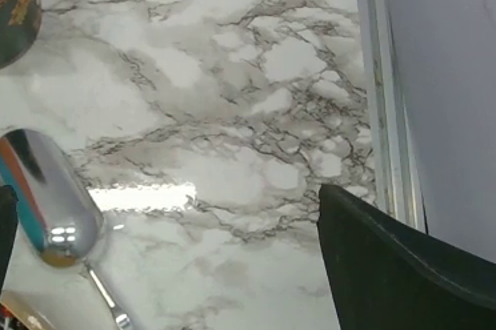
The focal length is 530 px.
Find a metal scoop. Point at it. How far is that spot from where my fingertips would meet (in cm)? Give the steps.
Where the fingertips would meet: pixel (164, 198), depth ≈ 14.9 cm
Metal scoop: pixel (63, 220), depth ≈ 37.0 cm
Forward = object depth − fingertip depth = 37.0 − 14.9 = 22.1 cm
Right of the fingertips ≈ -8.1 cm
Down from the fingertips ≈ 4.5 cm
Straight-line distance = √(forward² + right² + down²) = √(22.1² + (-8.1)² + 4.5²) = 24.0 cm
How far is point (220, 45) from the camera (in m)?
0.455
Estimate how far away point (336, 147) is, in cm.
45.7
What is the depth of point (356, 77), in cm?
47.5
